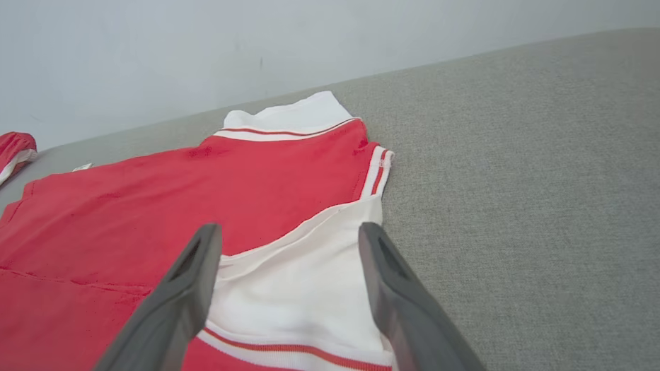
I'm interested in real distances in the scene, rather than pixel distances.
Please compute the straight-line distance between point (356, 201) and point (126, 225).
0.206 m

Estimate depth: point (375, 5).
0.536 m

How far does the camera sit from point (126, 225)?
0.289 m

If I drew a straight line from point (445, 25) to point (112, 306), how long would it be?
0.562 m

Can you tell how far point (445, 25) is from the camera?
0.547 m

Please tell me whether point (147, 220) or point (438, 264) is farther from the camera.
Point (147, 220)

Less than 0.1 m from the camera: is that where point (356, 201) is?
Nope

